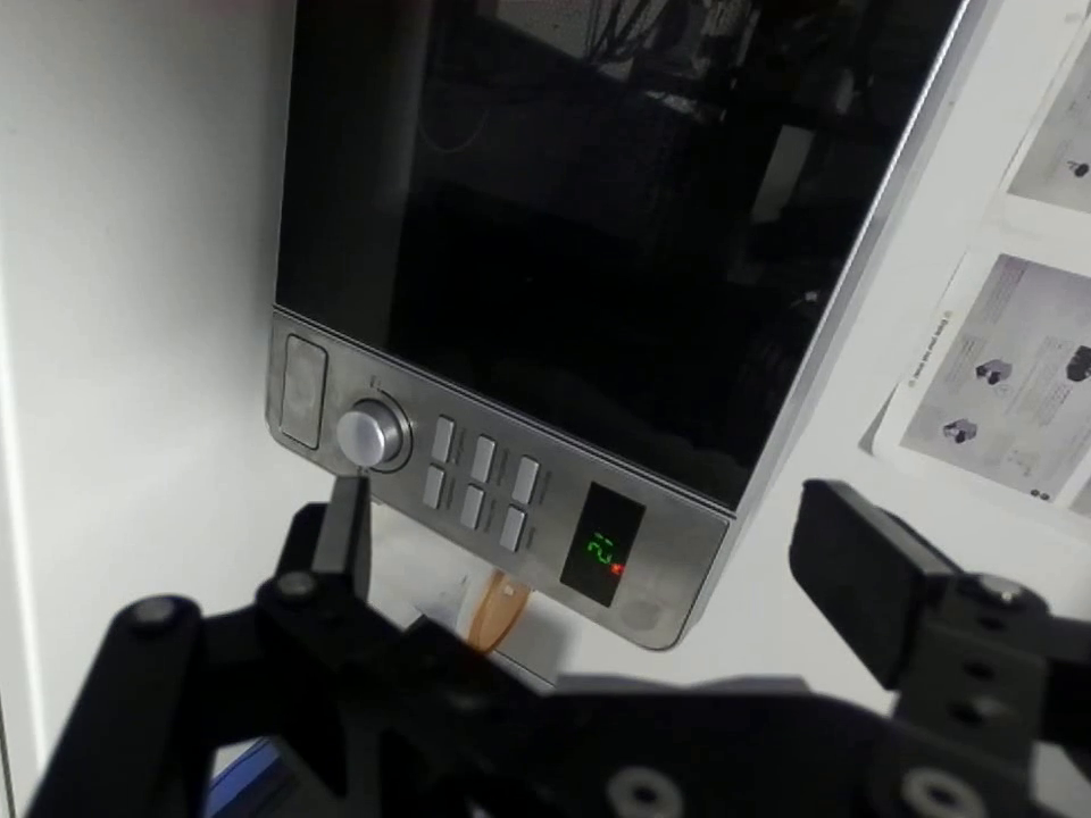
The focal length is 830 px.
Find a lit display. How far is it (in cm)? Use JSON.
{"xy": [602, 545], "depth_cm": 32.7}
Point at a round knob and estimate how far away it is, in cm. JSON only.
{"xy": [371, 435], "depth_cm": 37.1}
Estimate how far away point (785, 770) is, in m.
0.088
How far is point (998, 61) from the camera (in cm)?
51.8
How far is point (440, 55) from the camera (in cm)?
29.8
